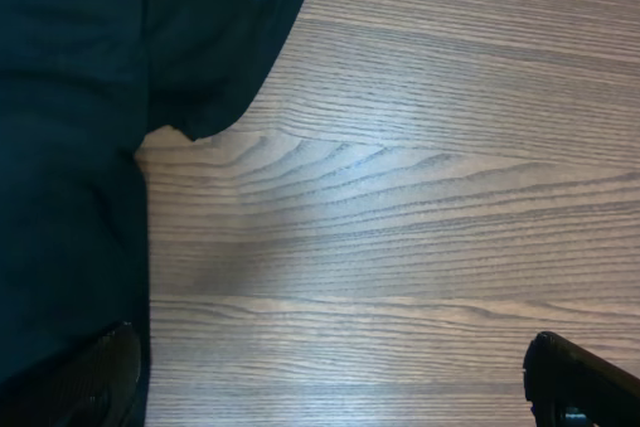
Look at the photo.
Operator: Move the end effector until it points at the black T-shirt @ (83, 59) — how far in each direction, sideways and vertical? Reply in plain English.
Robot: The gripper is lined up with the black T-shirt once it moves 159 millimeters to the left and 40 millimeters up.
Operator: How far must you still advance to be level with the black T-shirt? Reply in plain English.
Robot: In the pointing direction, the distance still to close between the jaws and the black T-shirt is 198 millimeters.
